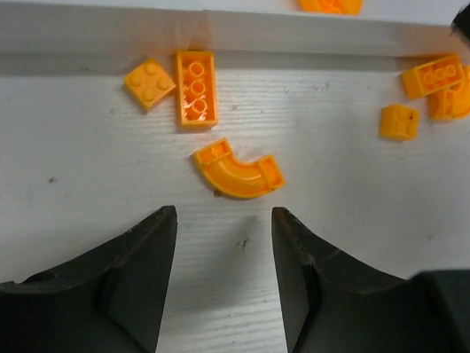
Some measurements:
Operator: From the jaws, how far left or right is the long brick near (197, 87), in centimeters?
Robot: For the long brick near (197, 87): 1.4 cm to the left.
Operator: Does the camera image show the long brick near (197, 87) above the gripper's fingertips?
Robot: Yes.
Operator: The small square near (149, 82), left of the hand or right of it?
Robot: Going by the photo, left.
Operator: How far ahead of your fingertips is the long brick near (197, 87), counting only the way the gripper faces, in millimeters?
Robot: 45 mm from the fingertips.
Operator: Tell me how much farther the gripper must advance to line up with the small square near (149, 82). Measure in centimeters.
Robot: About 4.1 cm.
